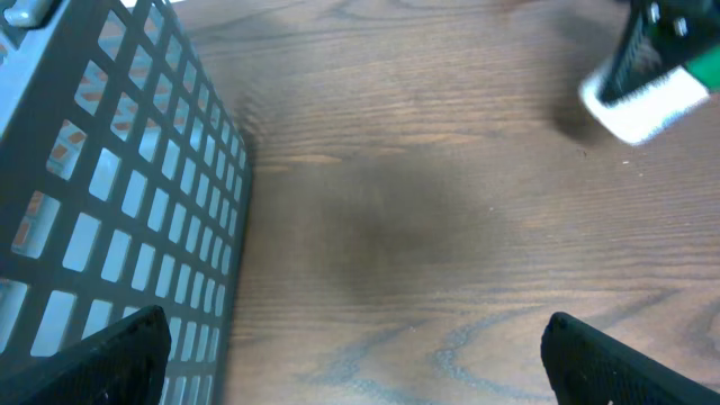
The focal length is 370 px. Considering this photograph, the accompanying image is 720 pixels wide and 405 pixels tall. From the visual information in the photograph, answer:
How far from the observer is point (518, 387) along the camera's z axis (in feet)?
0.993

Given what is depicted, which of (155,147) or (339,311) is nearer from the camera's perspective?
(155,147)

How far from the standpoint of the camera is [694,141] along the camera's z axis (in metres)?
0.368

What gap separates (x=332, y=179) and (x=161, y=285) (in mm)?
216

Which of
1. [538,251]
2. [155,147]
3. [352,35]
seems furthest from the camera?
[352,35]

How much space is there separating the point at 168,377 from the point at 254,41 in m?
0.524

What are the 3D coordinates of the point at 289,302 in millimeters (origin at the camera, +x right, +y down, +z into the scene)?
(-72, 97, 357)

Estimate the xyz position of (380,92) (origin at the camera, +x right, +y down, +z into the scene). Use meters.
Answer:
(0.021, -0.135, 0.446)

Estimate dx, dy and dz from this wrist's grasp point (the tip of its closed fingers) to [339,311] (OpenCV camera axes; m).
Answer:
(-0.022, 0.069, 0.252)

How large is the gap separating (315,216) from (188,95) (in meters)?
0.173

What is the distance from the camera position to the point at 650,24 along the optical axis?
0.840 ft

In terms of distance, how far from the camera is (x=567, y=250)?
1.121ft

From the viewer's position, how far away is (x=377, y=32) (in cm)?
48.9

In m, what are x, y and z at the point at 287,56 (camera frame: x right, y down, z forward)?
(-0.103, -0.199, 0.494)

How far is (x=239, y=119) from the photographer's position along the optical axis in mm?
461

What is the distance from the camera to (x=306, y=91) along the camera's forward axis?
1.521 ft

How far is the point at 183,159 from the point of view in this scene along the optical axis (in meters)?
0.258

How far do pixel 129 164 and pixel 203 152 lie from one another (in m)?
0.087

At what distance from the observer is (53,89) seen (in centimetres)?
14.7

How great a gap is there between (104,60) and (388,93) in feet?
1.023

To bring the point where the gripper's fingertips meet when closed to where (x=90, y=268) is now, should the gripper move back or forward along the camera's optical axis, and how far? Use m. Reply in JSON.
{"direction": "forward", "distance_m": 0.076}

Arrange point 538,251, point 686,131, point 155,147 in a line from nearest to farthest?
point 155,147 → point 538,251 → point 686,131

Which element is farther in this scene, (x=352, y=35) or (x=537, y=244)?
(x=352, y=35)

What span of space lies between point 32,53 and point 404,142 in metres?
0.326

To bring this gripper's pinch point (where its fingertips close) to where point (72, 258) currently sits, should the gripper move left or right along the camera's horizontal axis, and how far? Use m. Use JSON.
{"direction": "left", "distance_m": 0.133}

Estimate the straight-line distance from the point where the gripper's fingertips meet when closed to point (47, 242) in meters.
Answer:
0.142
